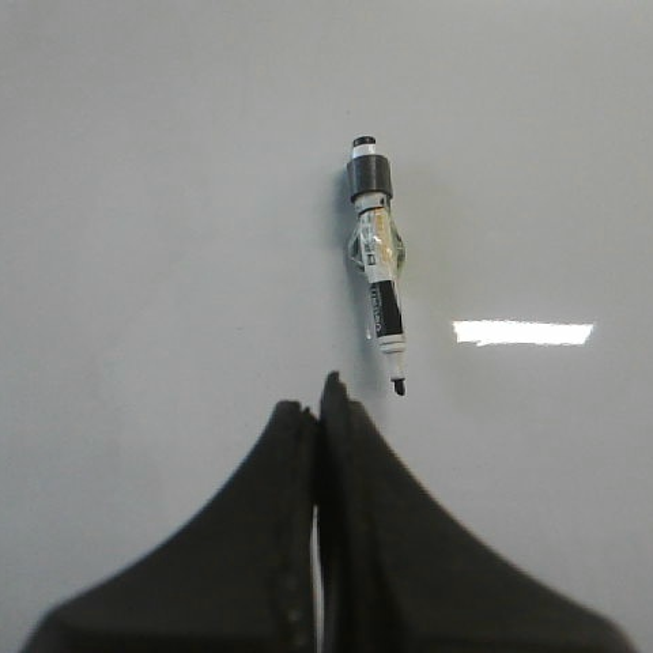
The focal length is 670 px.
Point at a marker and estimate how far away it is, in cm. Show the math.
Location: (377, 250)
Endpoints: (356, 138), (403, 395)
Apparent span = √((403 - 356)² + (395 - 138)²) = 261 px
Actual span ≈ 13.8 cm
Distance from the camera = focal length · actual span / apparent span = 670 · 13.8 / 261 = 35.4 cm
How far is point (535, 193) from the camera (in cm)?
37.6
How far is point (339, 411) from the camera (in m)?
0.114
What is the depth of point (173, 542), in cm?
7.5
